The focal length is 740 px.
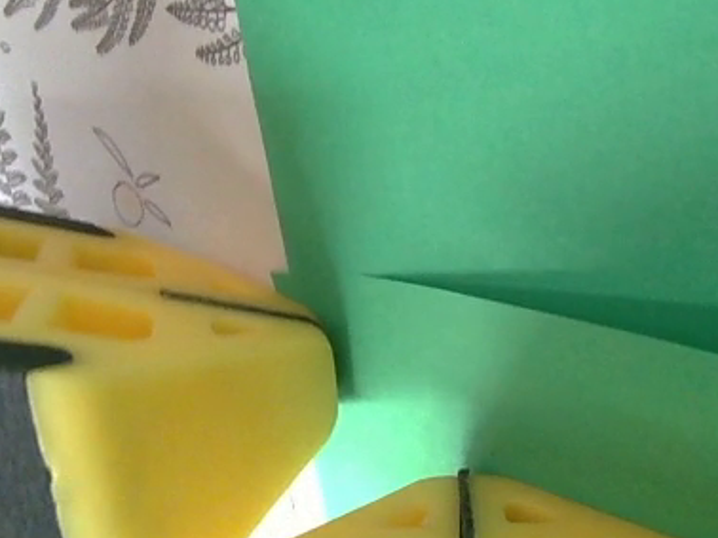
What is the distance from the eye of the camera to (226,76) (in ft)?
0.333

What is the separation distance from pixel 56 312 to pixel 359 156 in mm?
37

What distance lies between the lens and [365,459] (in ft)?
0.348

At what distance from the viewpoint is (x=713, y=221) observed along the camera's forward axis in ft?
0.202

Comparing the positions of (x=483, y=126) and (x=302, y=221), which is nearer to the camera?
(x=483, y=126)

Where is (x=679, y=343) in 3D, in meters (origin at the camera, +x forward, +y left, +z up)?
(0.067, -0.030, -0.007)

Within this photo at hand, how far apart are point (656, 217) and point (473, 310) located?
24 mm

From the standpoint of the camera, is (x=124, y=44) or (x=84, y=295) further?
(x=124, y=44)

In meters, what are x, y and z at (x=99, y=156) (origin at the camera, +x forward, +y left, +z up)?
(0.131, 0.043, 0.019)

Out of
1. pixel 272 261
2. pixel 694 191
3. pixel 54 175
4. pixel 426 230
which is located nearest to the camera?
pixel 694 191

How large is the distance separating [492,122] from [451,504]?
0.041 metres

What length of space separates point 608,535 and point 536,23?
0.165 feet

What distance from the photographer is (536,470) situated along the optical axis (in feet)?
0.274

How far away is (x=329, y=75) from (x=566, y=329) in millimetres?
41

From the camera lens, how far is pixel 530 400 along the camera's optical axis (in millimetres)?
81

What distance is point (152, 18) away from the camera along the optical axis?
0.357 ft

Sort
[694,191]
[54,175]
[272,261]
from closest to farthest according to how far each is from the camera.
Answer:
[694,191] < [272,261] < [54,175]

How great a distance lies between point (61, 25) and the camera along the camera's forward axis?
12.6cm

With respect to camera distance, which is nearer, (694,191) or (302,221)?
(694,191)

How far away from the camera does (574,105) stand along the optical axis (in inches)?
2.66

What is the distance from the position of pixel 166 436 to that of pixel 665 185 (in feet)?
0.178

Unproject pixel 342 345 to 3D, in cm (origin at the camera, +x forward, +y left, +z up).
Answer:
(10.2, 0.2, -1.0)

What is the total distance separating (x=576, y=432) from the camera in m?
0.078
